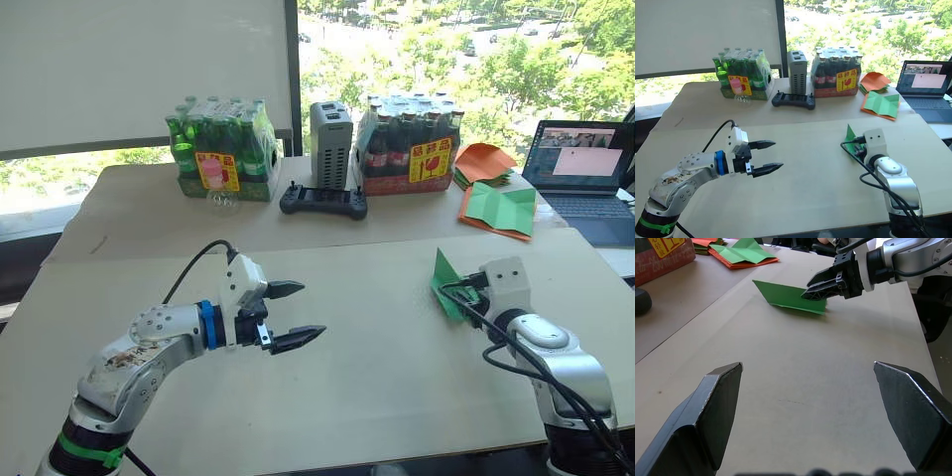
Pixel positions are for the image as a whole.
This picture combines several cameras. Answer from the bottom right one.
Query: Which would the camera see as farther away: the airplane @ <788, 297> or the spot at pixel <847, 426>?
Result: The airplane @ <788, 297>.
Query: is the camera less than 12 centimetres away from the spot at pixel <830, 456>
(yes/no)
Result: No.
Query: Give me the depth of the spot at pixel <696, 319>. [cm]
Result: Approximately 31.7 centimetres.
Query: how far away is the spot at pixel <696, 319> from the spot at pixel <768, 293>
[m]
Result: Approximately 0.130 metres.
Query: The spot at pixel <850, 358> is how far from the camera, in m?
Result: Approximately 0.279 metres.
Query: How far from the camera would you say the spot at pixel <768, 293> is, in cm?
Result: Approximately 35.3 centimetres.
